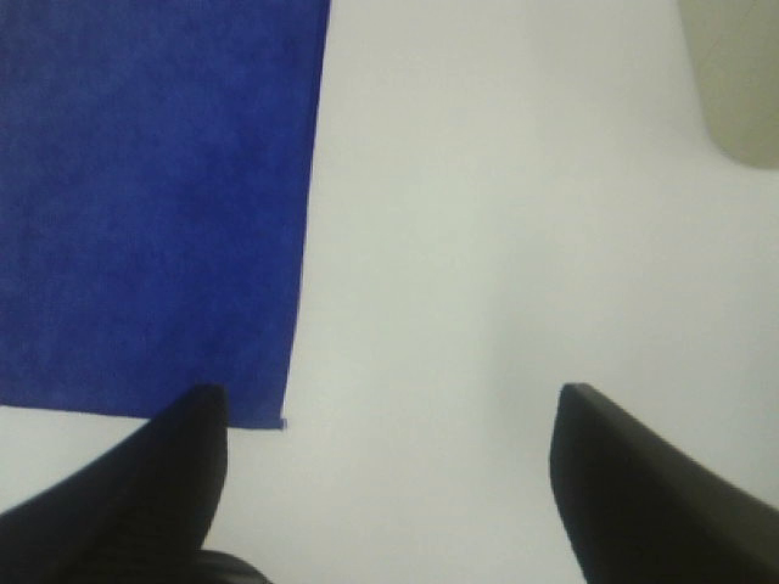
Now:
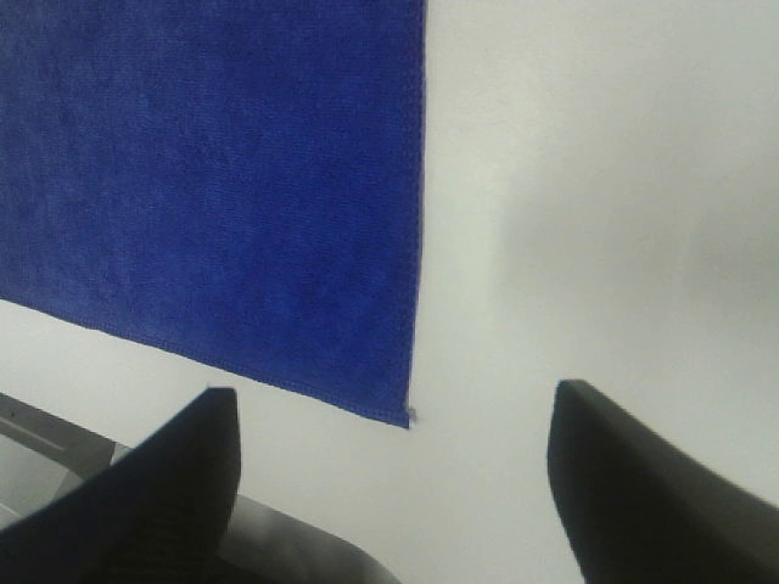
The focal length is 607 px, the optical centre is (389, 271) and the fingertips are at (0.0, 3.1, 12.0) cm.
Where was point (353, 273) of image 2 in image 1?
[250, 328]
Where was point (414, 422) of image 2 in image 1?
[287, 428]
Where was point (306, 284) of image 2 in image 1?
[213, 338]
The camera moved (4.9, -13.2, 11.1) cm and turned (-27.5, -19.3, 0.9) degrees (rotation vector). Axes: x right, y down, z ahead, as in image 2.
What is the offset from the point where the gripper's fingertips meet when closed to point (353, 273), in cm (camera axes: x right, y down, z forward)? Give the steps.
Match in image 1: (250, 328)
Lens distortion: small
With the camera's turn undone = (250, 328) rotated by (27.5, 19.3, -0.9) degrees = (457, 24)
Parallax in y = 24 − 273 = -249 px
Pixels from centre = 24 − 271 = -247 px
Depth = (focal length × move down − pixels from centre × move ahead) ÷ parallax = (607 × (-13.2) − (-247) × 11.1) ÷ (-249) = (-8012.4 − (-2741.7)) ÷ (-249) = -5270.7 ÷ (-249) = 21.2 cm
Right of the camera = (x − centre x) × depth ÷ focal length = (353 − 389) × 21.2 ÷ 607 = -1.3 cm
Down from the camera = (y − centre y) × depth ÷ focal length = (273 − 271) × 21.2 ÷ 607 = 0.1 cm
From the fingertips = (right, down, depth) − fingertips = (-1.3, 0.1, 21.2) − (0.0, 3.1, 12.0) = (-1.3, -3.0, 9.2) cm
Is that point where the fingertips would close? no
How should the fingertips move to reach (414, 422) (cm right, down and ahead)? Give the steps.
Match in image 1: (287, 428)
Lens distortion: small
With the camera's turn undone = (287, 428) rotated by (27.5, 19.3, -0.9) degrees = (498, 128)
Parallax in y = 128 − 422 = -294 px
Pixels from centre = 128 − 271 = -143 px
Depth = (focal length × move down − pixels from centre × move ahead) ÷ parallax = (607 × (-13.2) − (-143) × 11.1) ÷ (-294) = (-8012.4 − (-1587.3)) ÷ (-294) = -6425.1 ÷ (-294) = 21.9 cm
Right of the camera = (x − centre x) × depth ÷ focal length = (414 − 389) × 21.9 ÷ 607 = 0.9 cm
Down from the camera = (y − centre y) × depth ÷ focal length = (422 − 271) × 21.9 ÷ 607 = 5.4 cm
From the fingertips = (right, down, depth) − fingertips = (0.9, 5.4, 21.9) − (0.0, 3.1, 12.0) = (0.9, 2.3, 9.9) cm
Is that point where the fingertips would close? no
